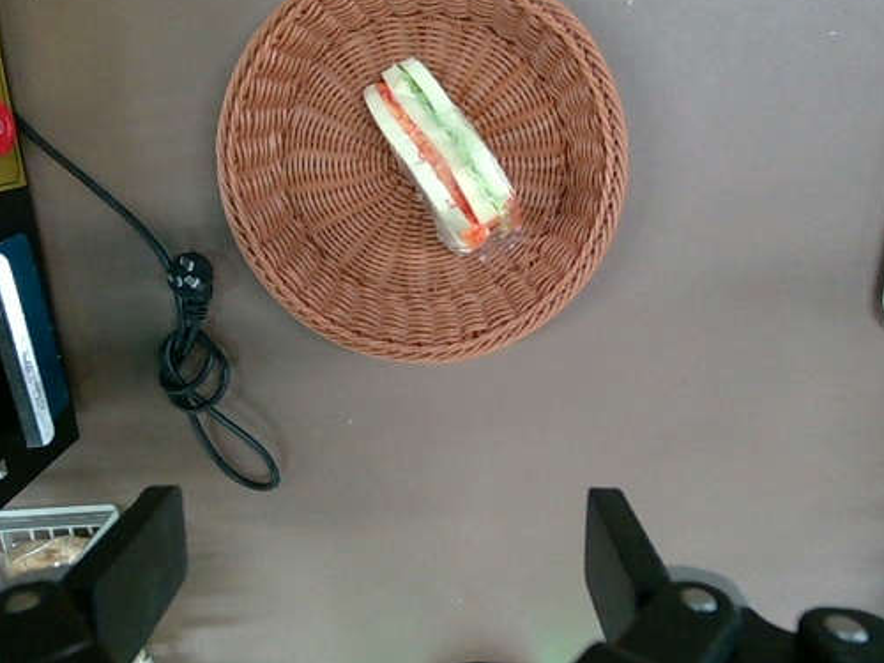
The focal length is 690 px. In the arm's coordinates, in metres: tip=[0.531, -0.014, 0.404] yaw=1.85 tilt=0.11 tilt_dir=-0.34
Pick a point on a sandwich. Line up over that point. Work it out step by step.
Sandwich: at (455, 168)
Spot straight below the gripper: (453, 220)
Gap right in the picture ~ 0.005 m
Gap up in the picture ~ 0.051 m
Picture right, in the arm's axes = (cos(yaw), sin(yaw)) = (cos(1.85), sin(1.85)) = (-0.276, 0.961)
Picture up, in the arm's axes = (-sin(yaw), cos(yaw)) = (-0.961, -0.276)
Move = gap right * picture right + gap up * picture up = 0.005 * (-0.276, 0.961) + 0.051 * (-0.961, -0.276) = (-0.050, -0.009) m
Goal = tip + move = (0.531, -0.014) + (-0.050, -0.009) = (0.481, -0.023) m
Distance to move = sqrt((-0.050)**2 + (-0.009)**2) = 0.051 m
Lined up before the move (within 0.02 m)? 0.051 >= 0.02, so no
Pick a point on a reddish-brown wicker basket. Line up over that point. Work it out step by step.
Reddish-brown wicker basket: at (333, 227)
Spot straight below the gripper: (453, 220)
Gap right in the picture ~ -0.096 m
Gap up in the picture ~ -0.004 m
Picture right, in the arm's axes = (cos(yaw), sin(yaw)) = (cos(1.85), sin(1.85)) = (-0.276, 0.961)
Picture up, in the arm's axes = (-sin(yaw), cos(yaw)) = (-0.961, -0.276)
Move = gap right * picture right + gap up * picture up = -0.096 * (-0.276, 0.961) + (-0.004) * (-0.961, -0.276) = (0.030, -0.091) m
Goal = tip + move = (0.531, -0.014) + (0.030, -0.091) = (0.561, -0.105) m
Distance to move = sqrt(0.030**2 + (-0.091)**2) = 0.096 m
Lined up before the move (within 0.02 m)? 0.096 >= 0.02, so no
